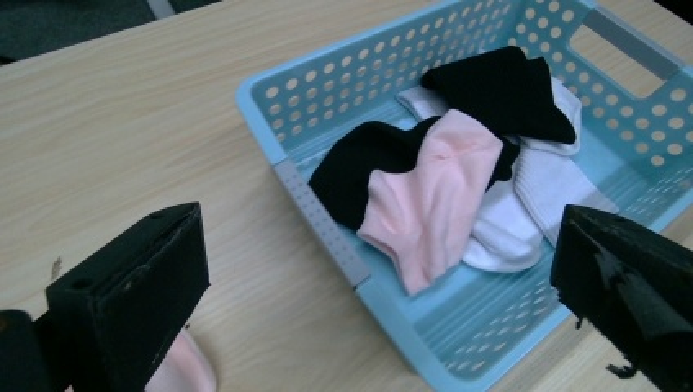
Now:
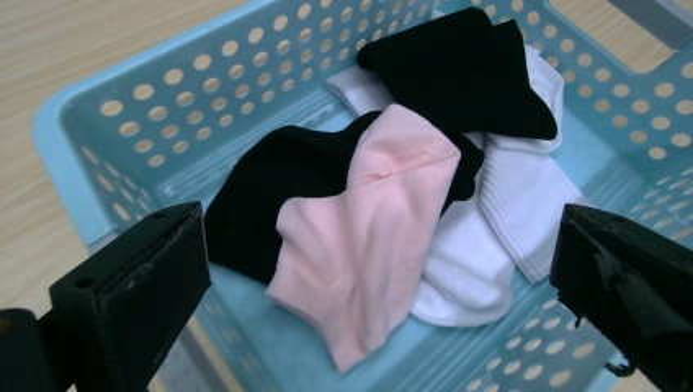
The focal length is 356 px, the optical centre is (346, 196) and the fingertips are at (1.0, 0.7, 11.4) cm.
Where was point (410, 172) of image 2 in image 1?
[465, 155]
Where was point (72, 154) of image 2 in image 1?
[259, 113]
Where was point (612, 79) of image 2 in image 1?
[619, 102]
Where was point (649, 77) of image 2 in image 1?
[647, 100]
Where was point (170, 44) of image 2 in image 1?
[316, 54]
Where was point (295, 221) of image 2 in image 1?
[380, 183]
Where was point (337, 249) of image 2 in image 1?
[408, 208]
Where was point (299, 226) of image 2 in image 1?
[383, 187]
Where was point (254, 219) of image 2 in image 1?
[346, 185]
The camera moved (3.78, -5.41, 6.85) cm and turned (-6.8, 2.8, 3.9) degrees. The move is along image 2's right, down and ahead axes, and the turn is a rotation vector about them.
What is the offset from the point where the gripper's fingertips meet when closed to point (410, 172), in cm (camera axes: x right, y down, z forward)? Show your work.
Same point in image 1: (465, 155)
Lens distortion: small
Corrected for the turn = (465, 155) rotated by (6.8, -2.8, -3.9) degrees = (444, 105)
Parallax in y = 105 − 172 = -67 px
Pixels from centre = 105 − 196 = -91 px
Depth = (focal length × move down − pixels from centre × move ahead) / parallax = (356 × (-5.41) − (-91) × 6.85) / (-67) = (-1925.96 − (-623.35)) / (-67) = -1302.61 / (-67) = 19.4 cm
Right of the camera = (x − centre x) × depth / focal length = (410 − 346) × 19.4 / 356 = 3.5 cm
Down from the camera = (y − centre y) × depth / focal length = (172 − 196) × 19.4 / 356 = -1.3 cm
From the fingertips = (right, down, depth) − fingertips = (3.5, -1.3, 19.4) − (1.0, 0.7, 11.4) = (2.5, -2.0, 8.0) cm
Between the fingers? no
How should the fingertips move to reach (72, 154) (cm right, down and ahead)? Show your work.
Same point in image 1: (259, 113)
Lens distortion: small
Corrected for the turn = (259, 113) rotated by (6.8, -2.8, -3.9) degrees = (230, 73)
Parallax in x = 230 − 72 = 158 px
Pixels from centre = 230 − 346 = -116 px
Depth = (focal length × move right − pixels from centre × move ahead) / parallax = (356 × 3.78 − (-116) × 6.85) / 158 = (1345.68 − (-794.6)) / 158 = 2140.28 / 158 = 13.5 cm
Right of the camera = (x − centre x) × depth / focal length = (72 − 346) × 13.5 / 356 = -10.4 cm
Down from the camera = (y − centre y) × depth / focal length = (154 − 196) × 13.5 / 356 = -1.6 cm
From the fingertips = (right, down, depth) − fingertips = (-10.4, -1.6, 13.5) − (1.0, 0.7, 11.4) = (-11.4, -2.3, 2.1) cm
Between the fingers? no
